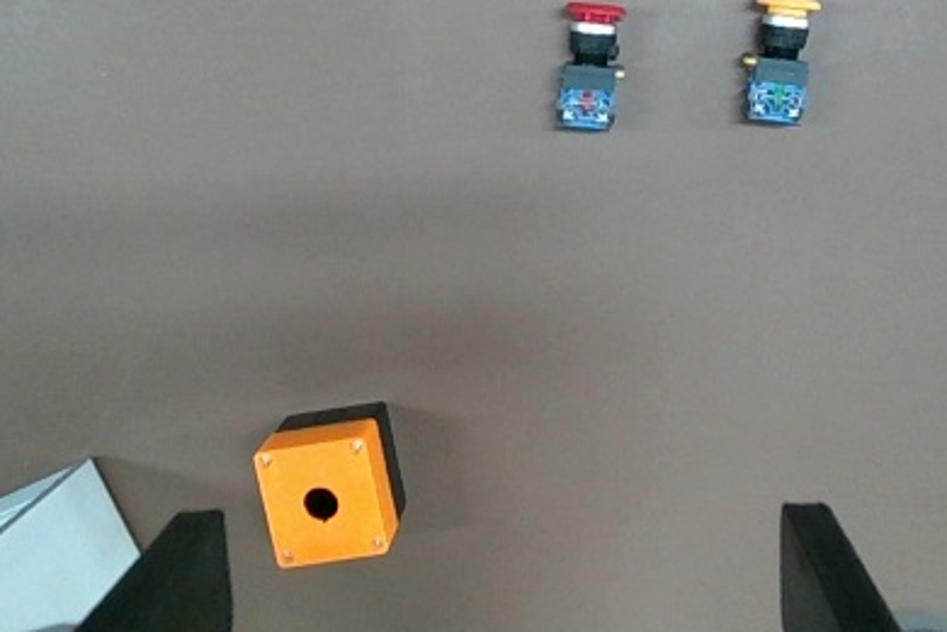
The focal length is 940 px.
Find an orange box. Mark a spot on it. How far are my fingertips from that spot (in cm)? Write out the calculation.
Where the fingertips would meet: at (504, 523), depth: about 16.4 cm
Orange box: at (331, 487), depth: about 58.0 cm
Ahead = object depth - fingertip depth = 58.0 - 16.4 = 41.6 cm
Right of the fingertips: about -13.5 cm
Down from the fingertips: about 13.0 cm
Distance = sqrt(ahead^2 + right^2 + down^2) = sqrt(41.6^2 + (-13.5)^2 + 13.0^2) = 45.6 cm
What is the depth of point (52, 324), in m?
0.635
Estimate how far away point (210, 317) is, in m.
0.632
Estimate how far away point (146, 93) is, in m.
0.613
